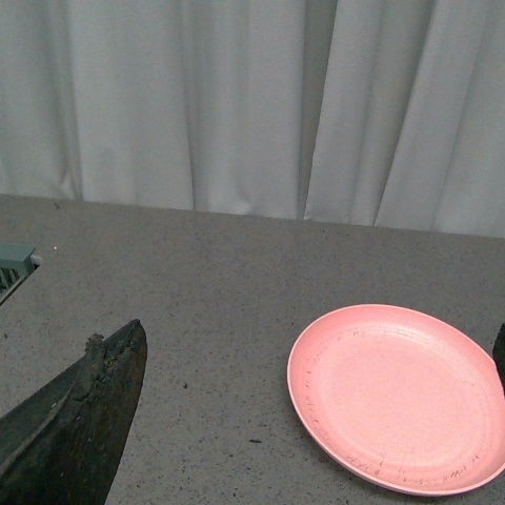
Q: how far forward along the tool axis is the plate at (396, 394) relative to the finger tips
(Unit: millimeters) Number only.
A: 225
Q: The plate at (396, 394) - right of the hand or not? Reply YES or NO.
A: YES
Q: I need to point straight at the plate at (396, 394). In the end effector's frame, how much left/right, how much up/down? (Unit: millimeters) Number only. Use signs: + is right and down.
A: 113, 270
